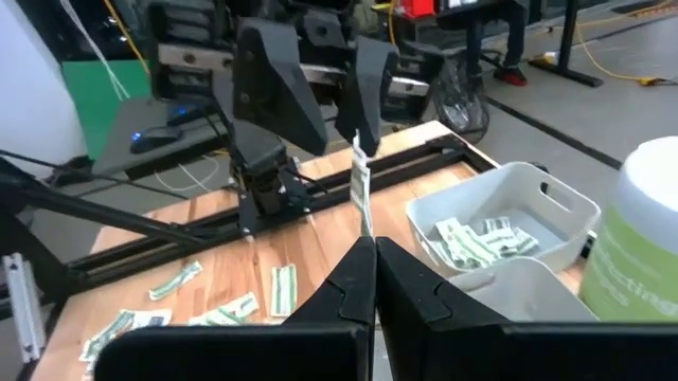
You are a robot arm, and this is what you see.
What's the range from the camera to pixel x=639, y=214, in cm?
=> 22.6 cm
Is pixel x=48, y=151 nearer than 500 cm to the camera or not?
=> yes
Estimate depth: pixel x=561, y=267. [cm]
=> 41.2 cm
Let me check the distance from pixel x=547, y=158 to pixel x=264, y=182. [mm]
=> 1921 mm
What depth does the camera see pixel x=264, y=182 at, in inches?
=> 22.3 in
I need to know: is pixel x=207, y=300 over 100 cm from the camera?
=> no
